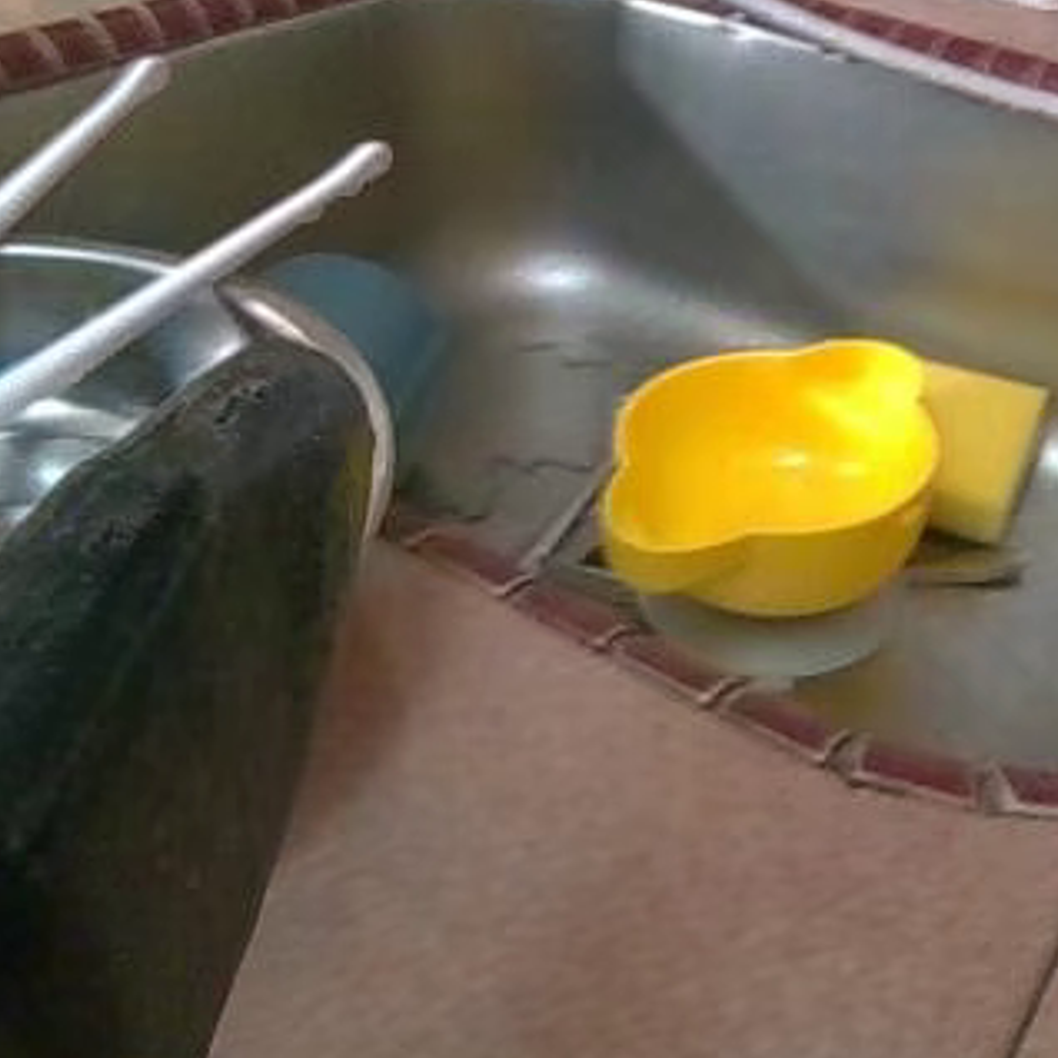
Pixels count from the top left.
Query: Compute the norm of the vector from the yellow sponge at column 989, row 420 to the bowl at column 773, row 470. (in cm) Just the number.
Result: 9.5
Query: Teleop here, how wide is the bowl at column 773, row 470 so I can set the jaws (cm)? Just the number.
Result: 10.2
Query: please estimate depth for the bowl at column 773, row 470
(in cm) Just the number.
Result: 47.1
